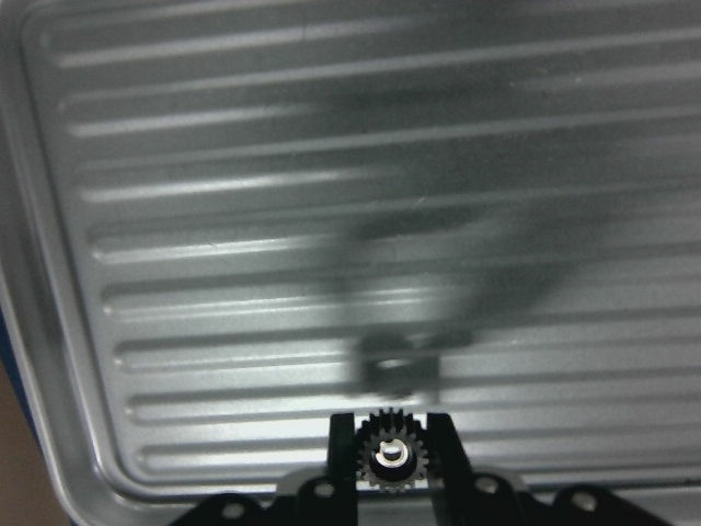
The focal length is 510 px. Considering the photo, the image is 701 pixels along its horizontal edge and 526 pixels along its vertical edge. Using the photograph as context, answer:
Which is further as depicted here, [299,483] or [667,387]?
[667,387]

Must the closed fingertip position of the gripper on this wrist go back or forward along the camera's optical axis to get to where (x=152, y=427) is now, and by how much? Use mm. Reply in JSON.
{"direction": "forward", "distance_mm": 25}

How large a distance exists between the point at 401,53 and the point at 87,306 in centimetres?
13.3

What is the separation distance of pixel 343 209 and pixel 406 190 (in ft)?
0.068

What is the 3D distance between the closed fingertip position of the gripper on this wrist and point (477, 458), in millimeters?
38

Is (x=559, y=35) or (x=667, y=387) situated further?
(x=667, y=387)

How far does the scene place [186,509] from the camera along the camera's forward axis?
0.629ft

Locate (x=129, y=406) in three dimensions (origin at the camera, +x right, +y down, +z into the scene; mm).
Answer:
(-81, 52, 184)

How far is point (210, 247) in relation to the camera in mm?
166

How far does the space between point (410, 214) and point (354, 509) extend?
8.6cm

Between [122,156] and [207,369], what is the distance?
0.250ft

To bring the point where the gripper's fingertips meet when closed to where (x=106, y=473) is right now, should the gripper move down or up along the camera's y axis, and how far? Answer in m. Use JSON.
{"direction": "down", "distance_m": 0.022}

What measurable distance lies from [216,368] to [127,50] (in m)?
0.105

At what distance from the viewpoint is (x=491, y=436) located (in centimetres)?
17.6

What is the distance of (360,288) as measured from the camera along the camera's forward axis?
0.544 feet

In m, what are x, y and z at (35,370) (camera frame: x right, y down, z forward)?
(-0.112, 0.038, 0.179)

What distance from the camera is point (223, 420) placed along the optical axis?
182mm

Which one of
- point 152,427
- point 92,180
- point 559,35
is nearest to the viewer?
point 559,35

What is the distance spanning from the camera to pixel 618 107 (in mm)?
146

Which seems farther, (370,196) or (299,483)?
(370,196)

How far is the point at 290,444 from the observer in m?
0.183

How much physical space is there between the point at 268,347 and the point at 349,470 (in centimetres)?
6.3

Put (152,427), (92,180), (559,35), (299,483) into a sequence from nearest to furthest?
1. (299,483)
2. (559,35)
3. (92,180)
4. (152,427)

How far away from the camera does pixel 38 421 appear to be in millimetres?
182

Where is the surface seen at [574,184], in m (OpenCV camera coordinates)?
(0.066, -0.023, 0.152)

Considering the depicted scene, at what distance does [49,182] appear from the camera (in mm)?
165

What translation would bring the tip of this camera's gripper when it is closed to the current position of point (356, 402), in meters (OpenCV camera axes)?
(-0.010, -0.009, 0.016)
